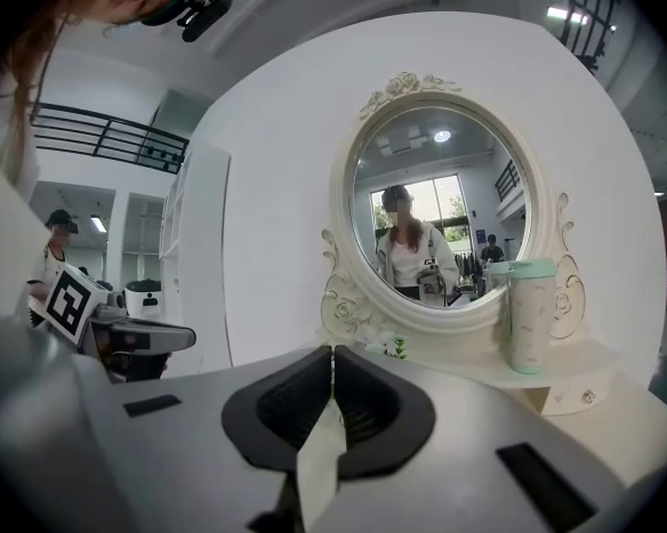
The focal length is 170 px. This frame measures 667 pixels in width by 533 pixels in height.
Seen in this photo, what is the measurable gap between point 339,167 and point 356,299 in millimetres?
372

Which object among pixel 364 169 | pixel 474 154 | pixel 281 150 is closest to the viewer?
pixel 474 154

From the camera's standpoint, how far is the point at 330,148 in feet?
1.698

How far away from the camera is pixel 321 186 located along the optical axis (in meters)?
0.536

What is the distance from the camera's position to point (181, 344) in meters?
0.171

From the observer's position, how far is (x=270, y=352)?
2.222ft

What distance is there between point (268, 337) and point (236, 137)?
129.5cm

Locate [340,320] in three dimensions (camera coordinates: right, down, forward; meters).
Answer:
(0.020, 0.144, 0.451)

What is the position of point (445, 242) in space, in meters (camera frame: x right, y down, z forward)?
(0.255, -0.054, 0.349)

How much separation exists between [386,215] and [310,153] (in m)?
0.389

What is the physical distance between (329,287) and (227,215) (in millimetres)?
828

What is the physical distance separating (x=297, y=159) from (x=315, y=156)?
9.5cm

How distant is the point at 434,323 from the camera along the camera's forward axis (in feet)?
1.092

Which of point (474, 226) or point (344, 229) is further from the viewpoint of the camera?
point (344, 229)

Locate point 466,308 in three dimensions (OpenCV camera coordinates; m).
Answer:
(0.286, 0.092, 0.312)

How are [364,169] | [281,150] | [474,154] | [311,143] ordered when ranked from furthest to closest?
1. [281,150]
2. [311,143]
3. [364,169]
4. [474,154]

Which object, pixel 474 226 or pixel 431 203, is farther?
pixel 431 203

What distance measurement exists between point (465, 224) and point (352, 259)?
0.280m

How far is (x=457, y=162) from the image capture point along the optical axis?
324 mm

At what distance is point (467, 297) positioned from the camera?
31.7cm

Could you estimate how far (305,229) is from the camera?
1.883ft

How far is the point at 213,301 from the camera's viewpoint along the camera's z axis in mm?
848

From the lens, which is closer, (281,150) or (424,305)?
(424,305)
